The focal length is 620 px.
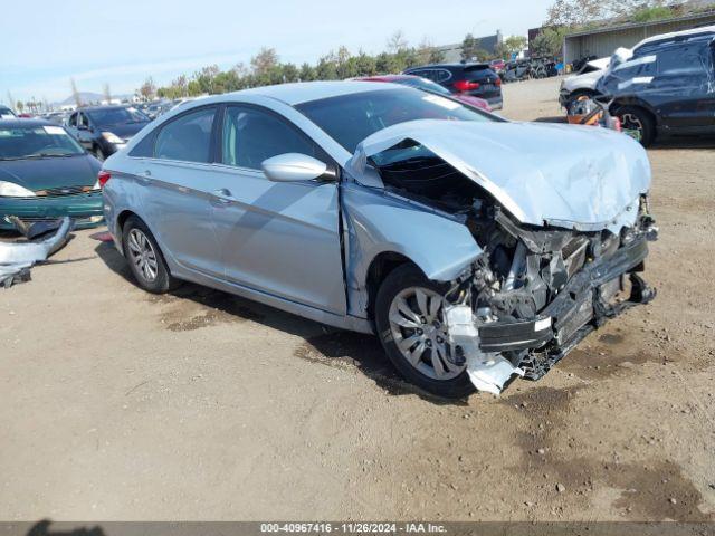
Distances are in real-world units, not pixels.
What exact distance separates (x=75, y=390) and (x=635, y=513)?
3.46 m

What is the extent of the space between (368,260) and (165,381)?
65.8 inches

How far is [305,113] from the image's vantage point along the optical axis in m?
4.20

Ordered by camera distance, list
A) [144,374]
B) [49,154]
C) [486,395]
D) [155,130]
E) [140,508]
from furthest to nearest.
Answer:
1. [49,154]
2. [155,130]
3. [144,374]
4. [486,395]
5. [140,508]

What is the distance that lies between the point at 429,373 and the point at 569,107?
1144 centimetres

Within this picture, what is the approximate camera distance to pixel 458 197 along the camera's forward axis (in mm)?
3512

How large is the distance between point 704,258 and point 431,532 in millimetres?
3941

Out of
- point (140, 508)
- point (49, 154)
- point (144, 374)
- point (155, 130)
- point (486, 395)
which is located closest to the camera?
point (140, 508)

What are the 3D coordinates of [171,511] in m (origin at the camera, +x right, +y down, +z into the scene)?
(-0.88, 1.16, 2.96)

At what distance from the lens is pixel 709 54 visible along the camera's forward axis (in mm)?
9914

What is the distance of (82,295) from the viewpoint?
615 cm

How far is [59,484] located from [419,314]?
212 centimetres

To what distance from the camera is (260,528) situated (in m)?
2.82

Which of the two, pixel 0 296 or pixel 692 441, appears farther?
pixel 0 296

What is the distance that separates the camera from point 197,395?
398cm

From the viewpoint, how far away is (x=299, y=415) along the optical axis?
3.63 metres

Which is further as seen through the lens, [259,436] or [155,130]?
[155,130]

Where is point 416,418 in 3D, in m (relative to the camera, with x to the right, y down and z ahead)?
(0.33, 0.84, 3.48)

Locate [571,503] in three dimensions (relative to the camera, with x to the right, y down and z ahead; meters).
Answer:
(0.95, 1.04, 2.76)

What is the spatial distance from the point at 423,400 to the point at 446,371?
9.5 inches

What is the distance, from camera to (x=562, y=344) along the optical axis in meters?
3.41

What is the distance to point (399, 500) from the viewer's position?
288 centimetres

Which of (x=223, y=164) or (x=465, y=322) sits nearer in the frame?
(x=465, y=322)
